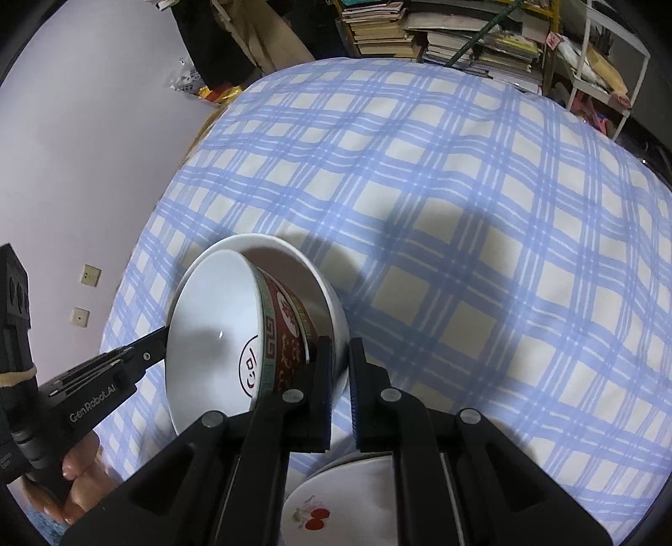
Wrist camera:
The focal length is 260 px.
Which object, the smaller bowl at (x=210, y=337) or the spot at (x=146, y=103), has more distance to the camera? The spot at (x=146, y=103) is more distant.
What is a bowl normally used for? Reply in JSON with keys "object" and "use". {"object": "bowl", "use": "holding or serving food"}
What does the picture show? A black gripper is at the rim of nested bowls on a cloth-covered surface, with another dish nearby and a second gripper at the left.
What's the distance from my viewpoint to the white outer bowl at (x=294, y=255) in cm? 14.3 cm, roughly.
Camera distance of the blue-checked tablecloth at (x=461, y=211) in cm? I'd say 16.1 cm.
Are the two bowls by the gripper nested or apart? Nested, one inside the other
